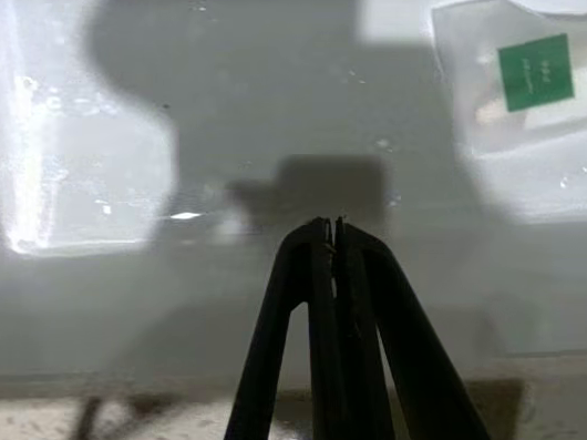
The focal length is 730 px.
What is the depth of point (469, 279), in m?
0.30
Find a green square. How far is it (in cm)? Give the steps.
Position in the image: (535, 62)
Edges: (502, 79), (570, 66)
Apparent size = sqrt((570 - 502)^2 + (79 - 66)^2) = 69 px
True size: about 2.9 cm
Distance from the camera = focal length * true size / apparent size = 730 * 2.9 / 69 = 30.7 cm
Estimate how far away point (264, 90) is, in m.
0.32
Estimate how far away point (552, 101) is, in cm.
31.9
